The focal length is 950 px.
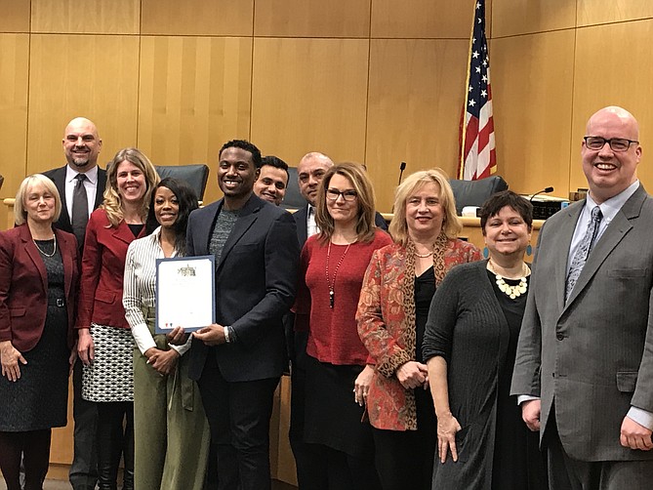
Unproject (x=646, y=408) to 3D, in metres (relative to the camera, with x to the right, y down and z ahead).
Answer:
(0.81, 0.41, 2.38)

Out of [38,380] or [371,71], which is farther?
[371,71]

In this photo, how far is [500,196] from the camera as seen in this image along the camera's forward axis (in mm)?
3152

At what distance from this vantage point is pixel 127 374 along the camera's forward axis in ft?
13.6

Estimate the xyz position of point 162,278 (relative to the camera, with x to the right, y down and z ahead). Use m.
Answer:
(-0.65, 0.13, 3.77)

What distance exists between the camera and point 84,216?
4.60m

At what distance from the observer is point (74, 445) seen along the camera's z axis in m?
4.45

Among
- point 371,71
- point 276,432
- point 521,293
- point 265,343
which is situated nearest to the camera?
point 521,293

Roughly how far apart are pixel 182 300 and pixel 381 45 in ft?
16.4

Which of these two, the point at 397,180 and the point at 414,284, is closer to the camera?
the point at 414,284

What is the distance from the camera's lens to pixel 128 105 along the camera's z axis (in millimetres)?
8438

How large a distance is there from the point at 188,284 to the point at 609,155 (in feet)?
5.92

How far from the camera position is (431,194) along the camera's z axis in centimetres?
343

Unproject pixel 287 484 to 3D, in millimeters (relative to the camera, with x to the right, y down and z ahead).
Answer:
(-191, 1174, 4641)

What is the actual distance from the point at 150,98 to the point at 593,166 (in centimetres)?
640

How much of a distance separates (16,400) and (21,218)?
810mm

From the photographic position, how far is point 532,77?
7780 mm

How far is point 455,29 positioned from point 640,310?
238 inches

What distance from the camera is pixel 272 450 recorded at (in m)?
4.64

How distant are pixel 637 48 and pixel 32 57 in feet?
16.9

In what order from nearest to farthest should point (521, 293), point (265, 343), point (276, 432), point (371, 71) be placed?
point (521, 293)
point (265, 343)
point (276, 432)
point (371, 71)

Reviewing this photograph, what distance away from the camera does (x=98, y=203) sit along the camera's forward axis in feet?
15.2

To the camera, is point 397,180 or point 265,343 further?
point 397,180
